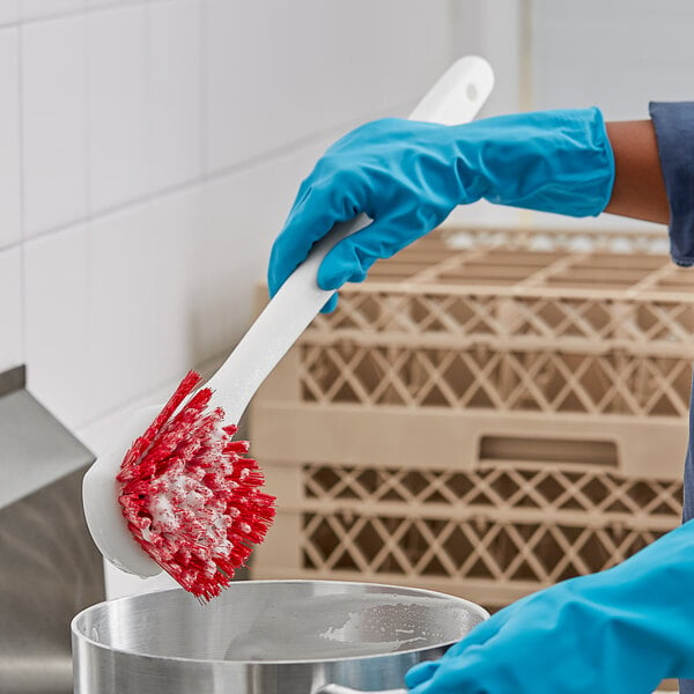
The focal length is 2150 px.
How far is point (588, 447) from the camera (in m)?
1.925
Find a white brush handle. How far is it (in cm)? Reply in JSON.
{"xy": [304, 286], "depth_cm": 132.6}
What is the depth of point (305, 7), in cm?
223.8
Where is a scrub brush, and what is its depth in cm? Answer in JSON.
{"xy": [194, 441], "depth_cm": 120.8}
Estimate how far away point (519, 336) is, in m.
1.884
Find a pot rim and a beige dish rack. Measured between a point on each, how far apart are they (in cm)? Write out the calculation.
Pot rim: pixel (292, 662), depth ≈ 112.1 cm
Beige dish rack: pixel (484, 416), depth ≈ 189.7 cm
Gap across the image ≈ 18.1 cm
Depth gap = 189.7 − 112.1 = 77.6 cm
Straight-line distance = √(gap across the image² + depth gap²) = √(18.1² + 77.6²) = 79.7 cm
